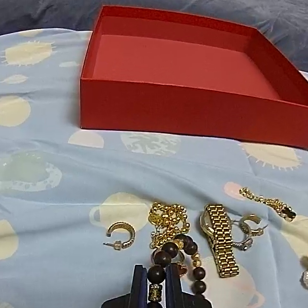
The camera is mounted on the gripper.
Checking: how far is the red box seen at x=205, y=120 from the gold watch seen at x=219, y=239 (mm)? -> about 113 millimeters
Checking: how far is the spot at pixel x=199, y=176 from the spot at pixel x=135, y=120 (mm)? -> about 73 millimeters
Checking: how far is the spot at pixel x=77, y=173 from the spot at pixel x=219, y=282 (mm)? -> about 119 millimeters
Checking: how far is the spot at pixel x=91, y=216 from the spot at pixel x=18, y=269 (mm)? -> about 59 millimeters
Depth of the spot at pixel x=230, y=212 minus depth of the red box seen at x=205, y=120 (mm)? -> about -48 millimeters
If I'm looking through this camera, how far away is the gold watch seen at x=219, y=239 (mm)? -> about 182 millimeters
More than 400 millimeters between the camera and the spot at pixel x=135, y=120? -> no
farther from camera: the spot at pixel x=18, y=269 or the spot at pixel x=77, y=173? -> the spot at pixel x=77, y=173
